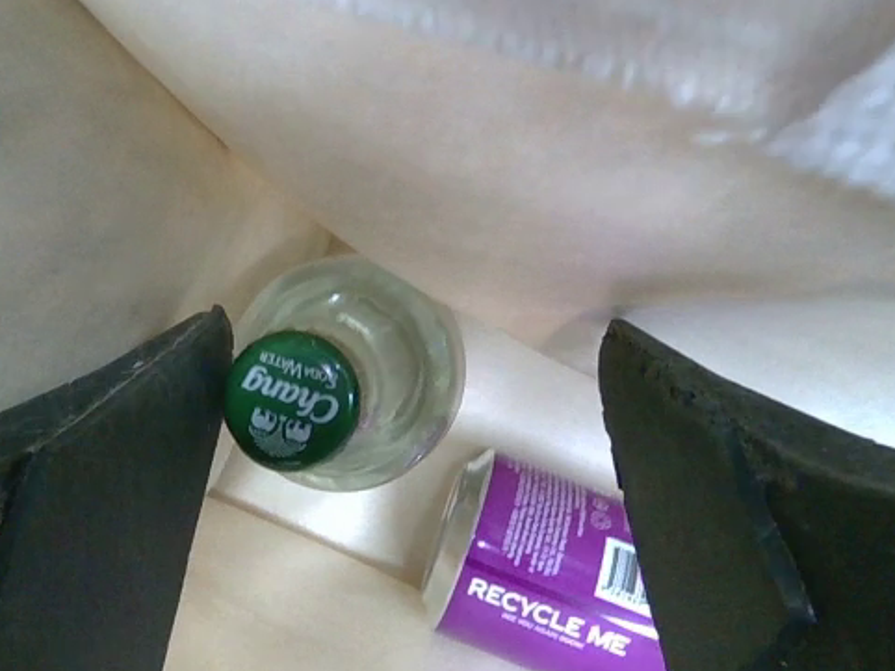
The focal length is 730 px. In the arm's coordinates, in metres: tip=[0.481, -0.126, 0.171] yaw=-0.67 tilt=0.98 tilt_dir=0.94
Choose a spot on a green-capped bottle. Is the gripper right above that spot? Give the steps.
Green-capped bottle: at (348, 372)
Where the gripper would land: (420, 333)
Error right in the picture ≈ -0.011 m
Error up in the picture ≈ -0.007 m
Picture right, in the arm's axes = (cos(yaw), sin(yaw)) = (cos(-0.67), sin(-0.67)) = (0.784, -0.621)
Picture up, in the arm's axes = (-sin(yaw), cos(yaw)) = (0.621, 0.784)
Move = error right × picture right + error up × picture up = -0.011 × (0.784, -0.621) + (-0.007) × (0.621, 0.784) = (-0.013, 0.001) m
New position = tip + move = (0.481, -0.126) + (-0.013, 0.001) = (0.468, -0.125) m
Length of the move = √((-0.013)² + 0.001²) = 0.013 m
Lined up (within 0.02 m)? 0.013 < 0.02, so yes
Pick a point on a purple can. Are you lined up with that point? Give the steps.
Purple can: at (533, 580)
Where the gripper would land: (420, 333)
Error right in the picture ≈ 0.031 m
Error up in the picture ≈ -0.080 m
Picture right, in the arm's axes = (cos(yaw), sin(yaw)) = (cos(-0.67), sin(-0.67)) = (0.784, -0.621)
Picture up, in the arm's axes = (-sin(yaw), cos(yaw)) = (0.621, 0.784)
Move = error right × picture right + error up × picture up = 0.031 × (0.784, -0.621) + (-0.080) × (0.621, 0.784) = (-0.025, -0.082) m
New position = tip + move = (0.481, -0.126) + (-0.025, -0.082) = (0.456, -0.208) m
Length of the move = √((-0.025)² + (-0.082)²) = 0.086 m
Lined up (within 0.02 m)? 0.086 ≥ 0.02, so no
